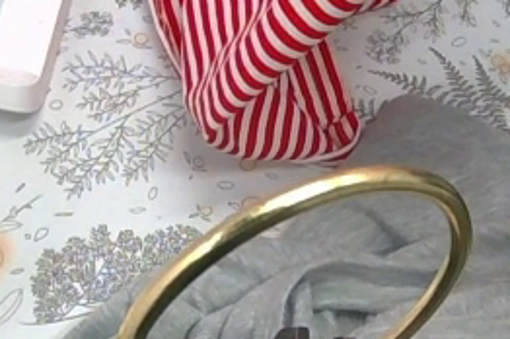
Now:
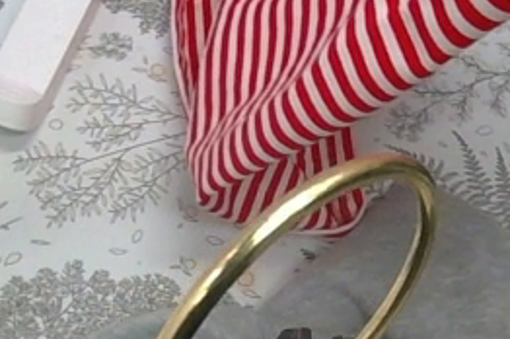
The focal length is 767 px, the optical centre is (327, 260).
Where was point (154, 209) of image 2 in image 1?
[164, 166]
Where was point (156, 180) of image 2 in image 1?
[160, 139]
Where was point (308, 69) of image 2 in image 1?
out of view
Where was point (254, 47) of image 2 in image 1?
out of view
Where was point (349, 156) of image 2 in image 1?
[336, 85]
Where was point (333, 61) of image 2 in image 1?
out of view
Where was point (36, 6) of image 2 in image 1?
out of view
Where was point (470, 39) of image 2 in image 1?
out of view
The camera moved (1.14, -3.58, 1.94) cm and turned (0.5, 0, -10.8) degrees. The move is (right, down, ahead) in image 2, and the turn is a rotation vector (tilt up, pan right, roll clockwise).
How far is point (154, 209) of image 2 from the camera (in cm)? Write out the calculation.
Same point in image 1: (164, 166)
Lens distortion: small
Corrected for the turn = (164, 166) rotated by (-0.5, 0, 10.8) degrees = (184, 144)
Disparity in y = 144 - 209 = -65 px
Pixels from centre = 144 - 260 = -116 px
Depth = (focal length * move down - pixels from centre * move ahead) / disparity = (767 * (-3.58) - (-116) * 1.94) / (-65) = (-2745.86 - (-225.04)) / (-65) = -2520.82 / (-65) = 38.8 cm
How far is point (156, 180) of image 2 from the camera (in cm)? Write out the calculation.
Same point in image 1: (160, 139)
Lens distortion: small
Corrected for the turn = (160, 139) rotated by (-0.5, 0, 10.8) degrees = (185, 117)
Disparity in y = 117 - 180 = -63 px
Pixels from centre = 117 - 260 = -143 px
Depth = (focal length * move down - pixels from centre * move ahead) / disparity = (767 * (-3.58) - (-143) * 1.94) / (-63) = (-2745.86 - (-277.42)) / (-63) = -2468.44 / (-63) = 39.2 cm
